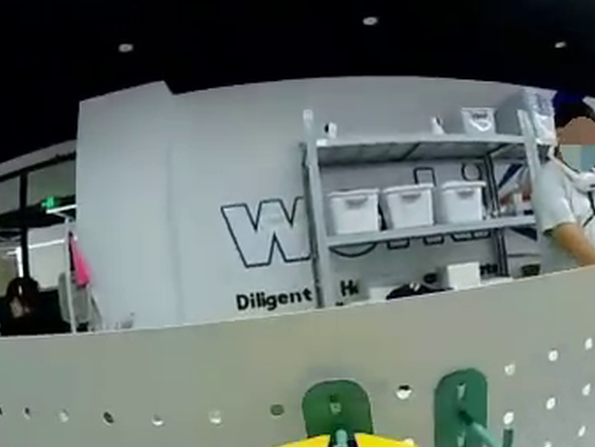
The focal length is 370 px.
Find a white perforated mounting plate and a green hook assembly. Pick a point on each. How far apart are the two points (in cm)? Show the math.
White perforated mounting plate: at (122, 446), depth: about 13.2 cm
Green hook assembly: at (338, 405), depth: about 13.2 cm
Offset in the image plane: about 10.0 cm
Depth offset = 13.2 - 13.2 = 0.0 cm
Distance = sqrt(offset in the image plane^2 + depth offset^2) = sqrt(10.0^2 + 0.0^2) = 10.0 cm
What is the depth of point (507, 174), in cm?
294.5
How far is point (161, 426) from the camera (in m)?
0.134
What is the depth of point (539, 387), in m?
0.152
